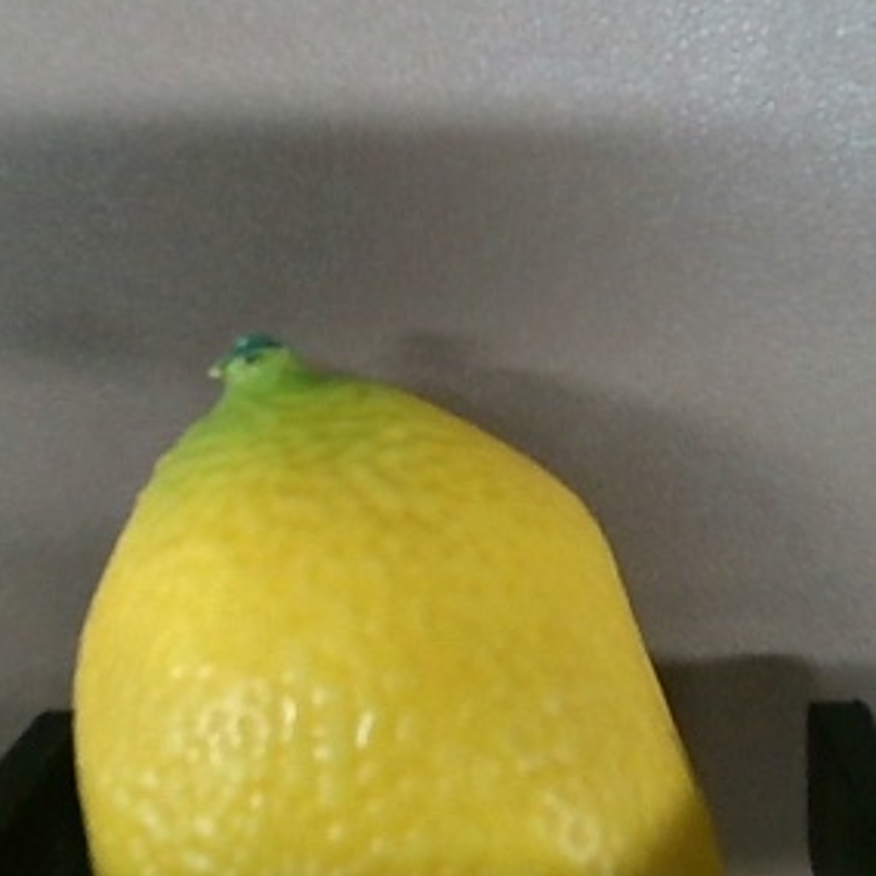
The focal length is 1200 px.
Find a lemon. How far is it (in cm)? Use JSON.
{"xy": [390, 791], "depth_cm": 10.7}
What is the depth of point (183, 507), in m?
0.124
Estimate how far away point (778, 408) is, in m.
0.156
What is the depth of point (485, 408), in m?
0.157
